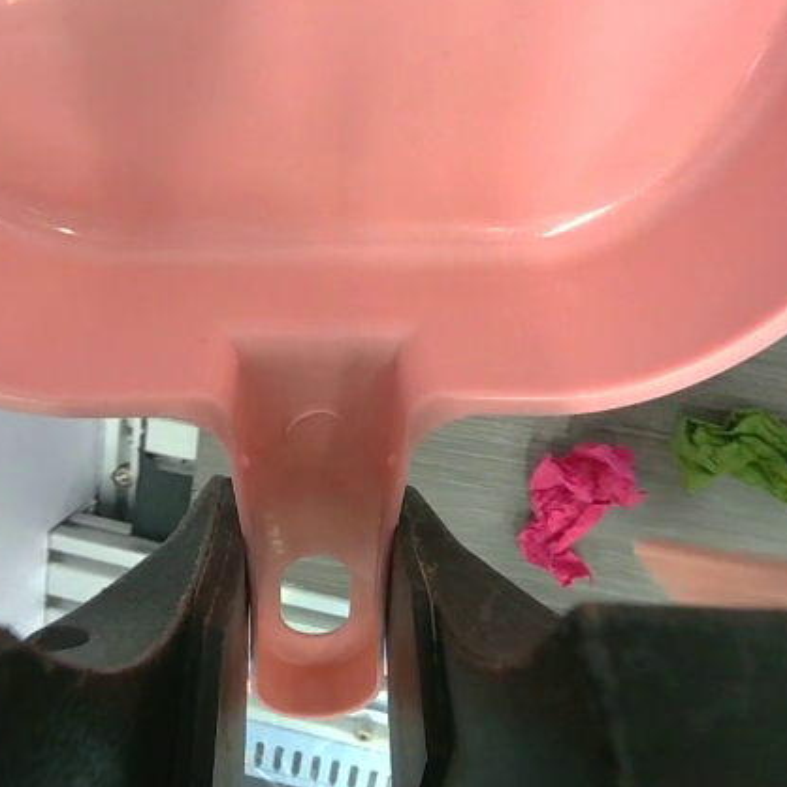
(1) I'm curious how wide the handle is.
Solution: Approximately 23 mm.
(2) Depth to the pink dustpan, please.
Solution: About 113 mm from the camera.
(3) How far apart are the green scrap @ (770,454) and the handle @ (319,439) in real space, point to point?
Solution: About 278 mm apart.
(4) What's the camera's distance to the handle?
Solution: The camera is 110 mm from the handle.
